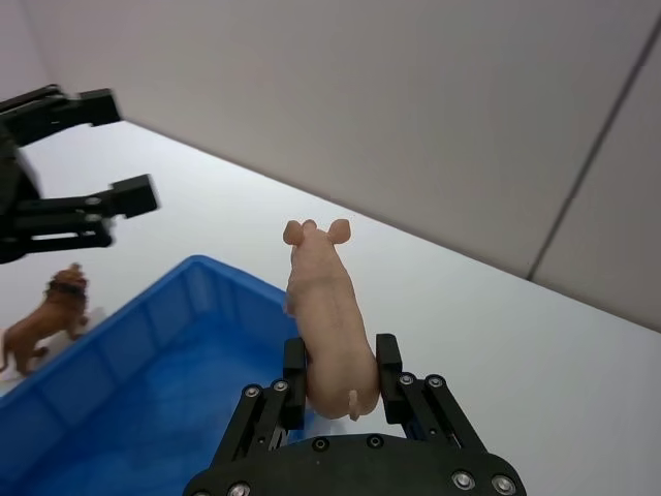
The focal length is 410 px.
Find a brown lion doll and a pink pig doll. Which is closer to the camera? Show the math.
Brown lion doll: at (46, 316), depth ≈ 35.6 cm
Pink pig doll: at (323, 295), depth ≈ 16.8 cm
Depths: 16.8 < 35.6
Closer: pink pig doll
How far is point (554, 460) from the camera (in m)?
0.329
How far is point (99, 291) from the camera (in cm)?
44.8
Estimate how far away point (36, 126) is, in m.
0.221
